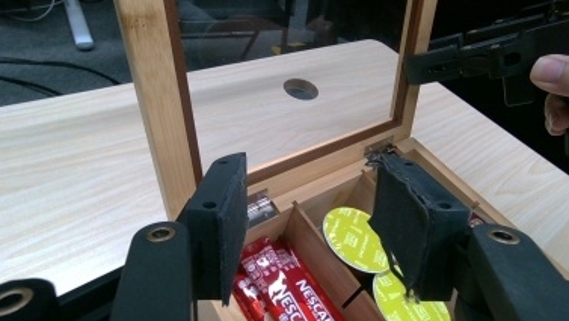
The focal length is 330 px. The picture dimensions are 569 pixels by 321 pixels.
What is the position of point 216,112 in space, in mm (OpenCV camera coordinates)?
(-39, -28, 191)

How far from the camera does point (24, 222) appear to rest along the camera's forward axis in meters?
0.26

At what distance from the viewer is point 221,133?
0.645 ft

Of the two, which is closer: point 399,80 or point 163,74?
point 163,74

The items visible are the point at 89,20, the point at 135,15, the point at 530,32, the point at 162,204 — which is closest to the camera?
the point at 135,15

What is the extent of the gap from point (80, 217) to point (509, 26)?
366 millimetres

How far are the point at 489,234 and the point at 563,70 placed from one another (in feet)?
0.56

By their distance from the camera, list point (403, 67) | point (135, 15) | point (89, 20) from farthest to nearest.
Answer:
point (89, 20), point (403, 67), point (135, 15)

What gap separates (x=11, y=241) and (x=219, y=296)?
25.2cm

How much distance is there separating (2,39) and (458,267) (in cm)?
185.4

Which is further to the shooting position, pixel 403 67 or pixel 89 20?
pixel 89 20

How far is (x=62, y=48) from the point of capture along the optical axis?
141.1 cm

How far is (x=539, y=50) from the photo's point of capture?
0.637 ft

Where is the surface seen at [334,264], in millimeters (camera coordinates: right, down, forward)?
(32, 66, 208)

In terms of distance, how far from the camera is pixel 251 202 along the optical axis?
0.716ft

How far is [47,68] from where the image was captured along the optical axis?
1309mm

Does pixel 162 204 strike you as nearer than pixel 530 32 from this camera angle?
No

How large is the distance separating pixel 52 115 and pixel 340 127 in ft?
0.96

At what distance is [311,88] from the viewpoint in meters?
0.23

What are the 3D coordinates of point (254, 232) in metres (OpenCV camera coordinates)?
(-0.020, 0.049, 0.219)

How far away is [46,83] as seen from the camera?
1.25 metres

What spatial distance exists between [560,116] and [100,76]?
1.50 metres

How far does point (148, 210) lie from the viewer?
28.4 cm
